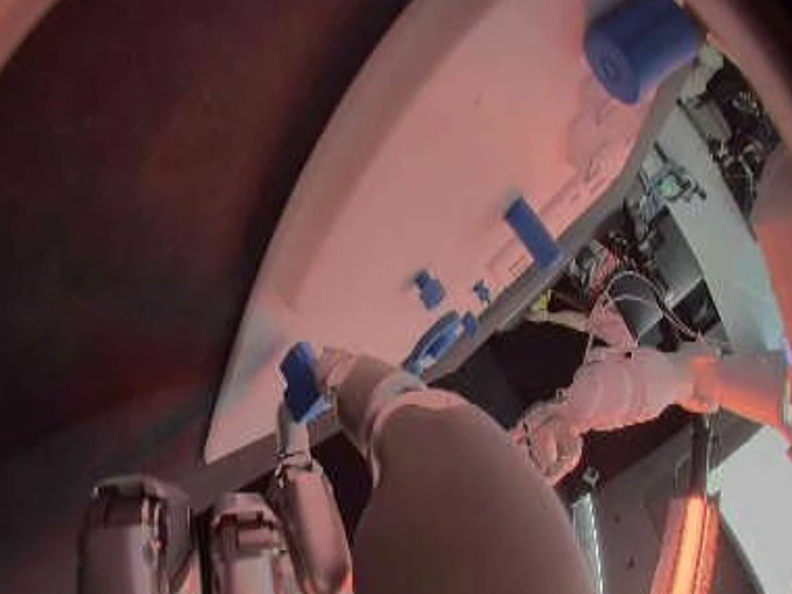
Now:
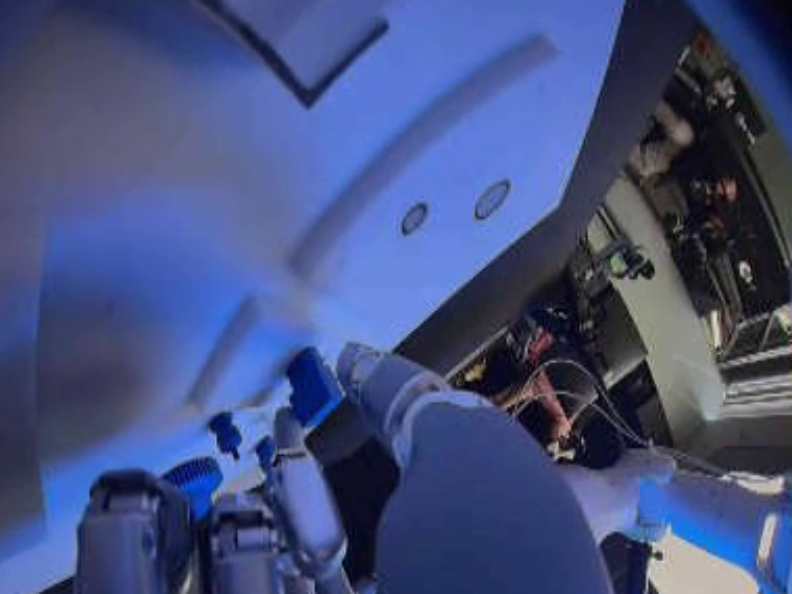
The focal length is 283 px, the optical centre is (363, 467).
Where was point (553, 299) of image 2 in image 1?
[613, 226]
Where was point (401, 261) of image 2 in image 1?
[562, 214]
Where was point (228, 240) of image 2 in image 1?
[539, 203]
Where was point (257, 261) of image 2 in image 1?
[537, 211]
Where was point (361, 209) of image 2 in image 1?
[565, 197]
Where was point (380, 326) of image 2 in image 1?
hidden
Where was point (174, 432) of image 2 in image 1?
[470, 282]
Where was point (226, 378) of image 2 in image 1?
[508, 255]
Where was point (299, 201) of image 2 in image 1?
[553, 194]
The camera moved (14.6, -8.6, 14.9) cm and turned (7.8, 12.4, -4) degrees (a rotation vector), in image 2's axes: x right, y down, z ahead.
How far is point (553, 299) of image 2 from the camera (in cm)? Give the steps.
Match in image 1: (613, 226)
Lens distortion: too large to triangulate
Depth ~ 45.9 cm
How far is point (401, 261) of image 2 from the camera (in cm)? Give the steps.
Match in image 1: (562, 214)
Lens distortion: too large to triangulate
Depth ~ 11.4 cm
